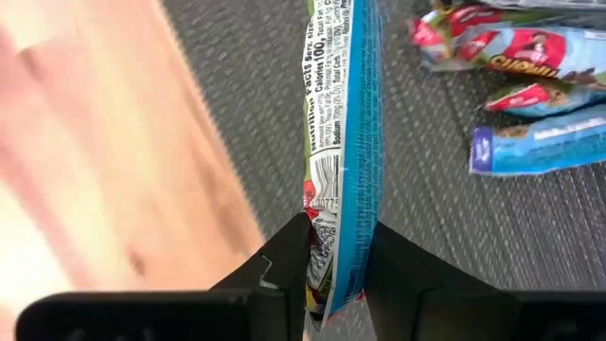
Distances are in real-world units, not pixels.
<question>Please estimate how far point (107, 25) lies from point (225, 102). Roughly is fine.</question>
<answer>About 9 cm</answer>
<question>Camera distance of point (433, 25)? Roughly is fine.</question>
<answer>About 18 cm</answer>
<question>Tell me how far into the scene point (225, 102) sits, measured from the camera. Roughly is fine.</question>
<answer>About 20 cm</answer>
<question>How far into the scene is point (137, 140), counting from the camera? Roughly is fine.</question>
<answer>About 20 cm</answer>
<question>What's the distance from my viewpoint to point (586, 101)? Roughly is fine.</question>
<answer>About 18 cm</answer>
<question>What's the camera depth reading for point (107, 25)? Roughly is fine.</question>
<answer>About 19 cm</answer>
